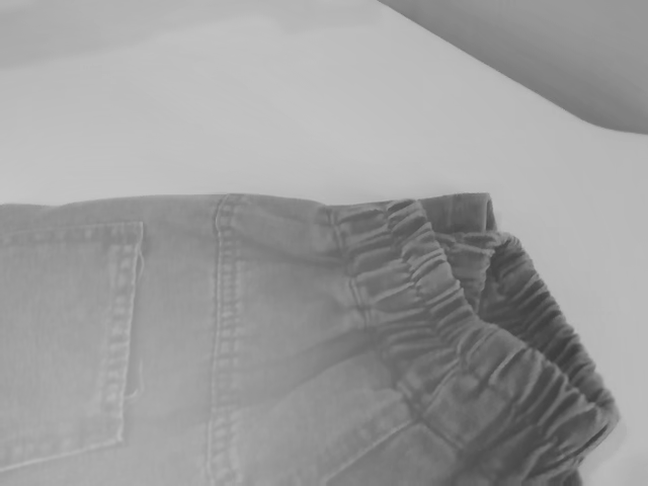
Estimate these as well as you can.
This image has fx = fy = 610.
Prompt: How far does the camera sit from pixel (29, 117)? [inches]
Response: approx. 14.9 inches

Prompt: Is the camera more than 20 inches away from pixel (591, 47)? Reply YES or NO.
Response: NO

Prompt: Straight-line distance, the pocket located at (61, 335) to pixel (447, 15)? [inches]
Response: approx. 12.2 inches

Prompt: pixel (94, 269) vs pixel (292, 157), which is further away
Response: pixel (292, 157)

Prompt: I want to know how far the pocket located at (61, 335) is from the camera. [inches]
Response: approx. 10.4 inches

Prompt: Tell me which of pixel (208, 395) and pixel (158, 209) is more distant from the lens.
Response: pixel (158, 209)

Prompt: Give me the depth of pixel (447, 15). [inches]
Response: approx. 16.2 inches

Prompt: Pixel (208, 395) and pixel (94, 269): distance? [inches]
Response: approx. 3.3 inches

